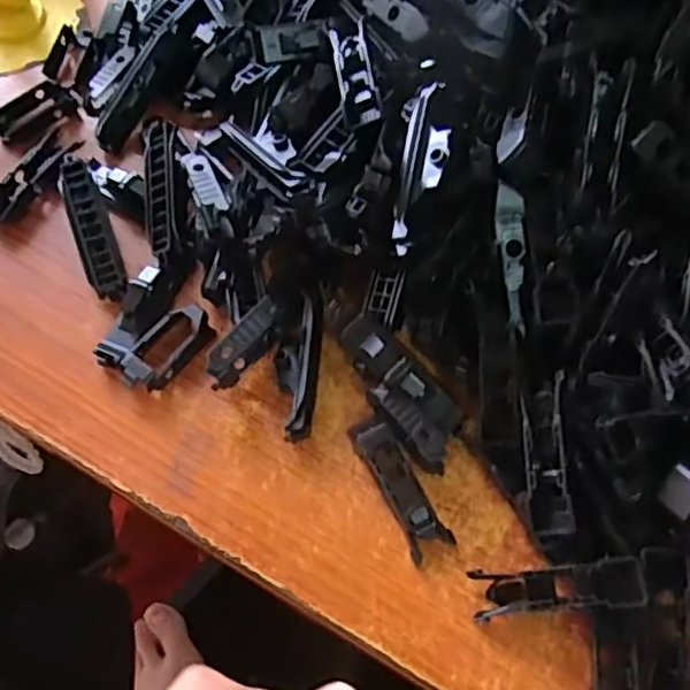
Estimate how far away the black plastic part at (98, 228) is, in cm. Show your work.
Endpoints: (68, 155), (115, 301)
Physical size ≈ 8.1 cm
Apparent size = √((115 - 68)² + (301 - 155)²) = 153 px
Focal length ≈ 700 px
Distance = focal length · physical size / apparent size = 700 · 8.1 / 153 = 37.1 cm
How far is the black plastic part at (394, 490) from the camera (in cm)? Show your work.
Endpoints: (352, 426), (422, 559)
Physical size ≈ 6.7 cm
Apparent size = √((422 - 352)² + (559 - 426)²) = 150 px
Distance = focal length · physical size / apparent size = 700 · 6.7 / 150 = 31.3 cm
